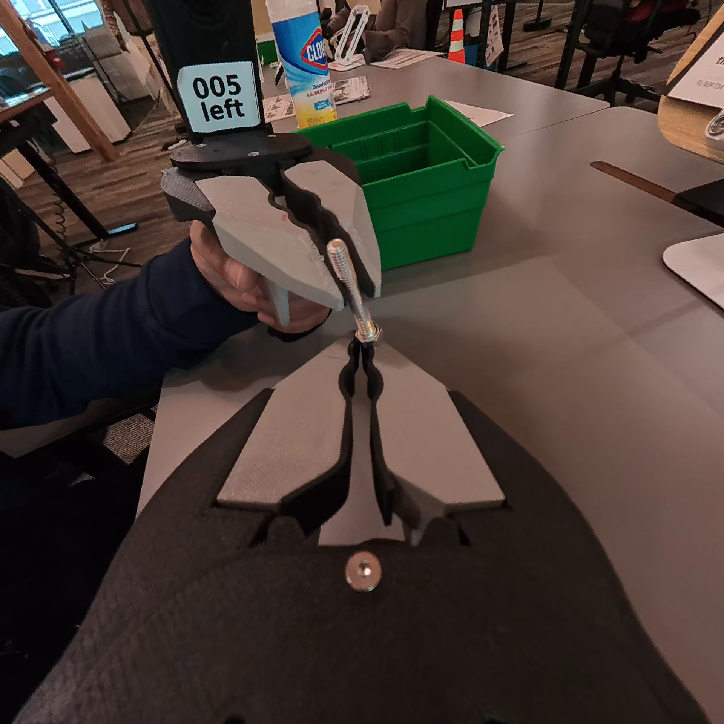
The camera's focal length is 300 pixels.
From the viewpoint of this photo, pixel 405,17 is 143 cm away.
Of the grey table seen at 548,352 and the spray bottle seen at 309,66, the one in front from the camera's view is the grey table.
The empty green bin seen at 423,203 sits 29 cm from the camera.
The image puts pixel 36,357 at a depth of 28 cm.
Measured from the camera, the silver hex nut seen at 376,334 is 12 cm away.
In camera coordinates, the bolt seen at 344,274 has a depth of 9 cm.
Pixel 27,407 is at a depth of 29 cm.
